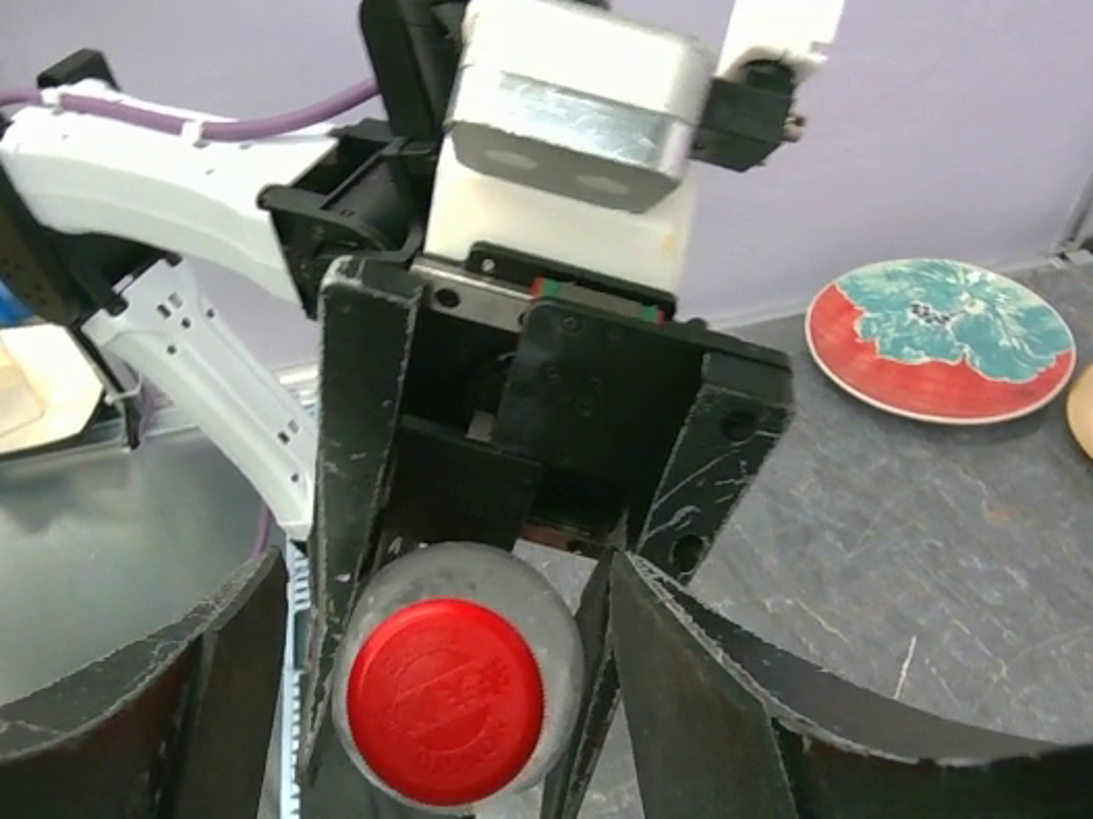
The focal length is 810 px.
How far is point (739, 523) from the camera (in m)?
0.663
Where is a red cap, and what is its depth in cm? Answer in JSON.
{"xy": [444, 705], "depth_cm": 12.4}
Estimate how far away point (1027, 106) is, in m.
0.738
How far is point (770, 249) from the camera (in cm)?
82.8
